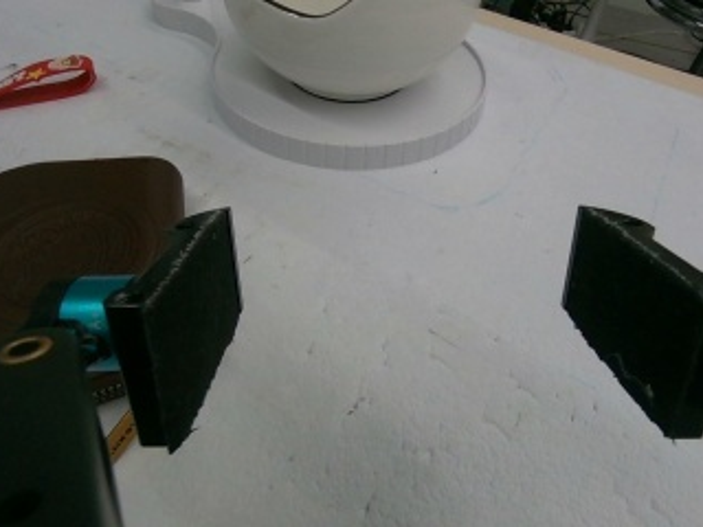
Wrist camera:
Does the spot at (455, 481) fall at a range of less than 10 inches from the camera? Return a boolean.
true

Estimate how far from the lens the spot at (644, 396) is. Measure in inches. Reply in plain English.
In this image, the depth of the spot at (644, 396) is roughly 3 inches.

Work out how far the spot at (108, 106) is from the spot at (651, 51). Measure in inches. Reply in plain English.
A straight line from the spot at (108, 106) to the spot at (651, 51) would be 78 inches long.

